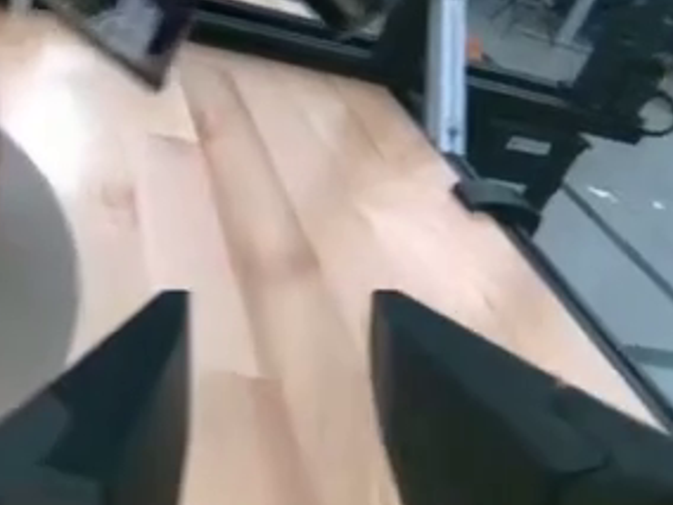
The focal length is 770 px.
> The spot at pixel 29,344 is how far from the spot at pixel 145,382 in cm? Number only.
21.3
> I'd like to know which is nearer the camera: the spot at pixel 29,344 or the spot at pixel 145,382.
spot at pixel 145,382
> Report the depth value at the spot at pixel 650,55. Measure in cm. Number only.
73.7
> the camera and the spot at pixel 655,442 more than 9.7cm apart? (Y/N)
N
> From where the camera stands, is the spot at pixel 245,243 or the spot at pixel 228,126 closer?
spot at pixel 245,243
